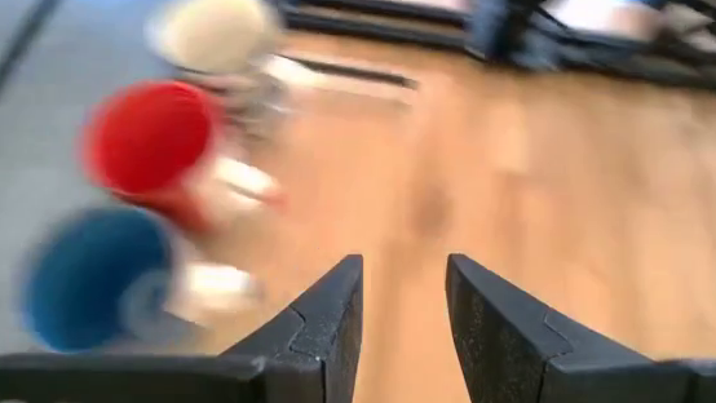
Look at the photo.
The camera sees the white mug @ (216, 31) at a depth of 295 mm.
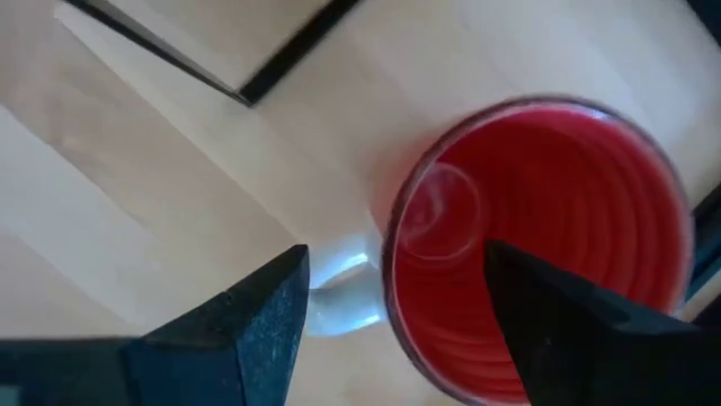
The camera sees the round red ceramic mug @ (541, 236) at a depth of 169 mm.
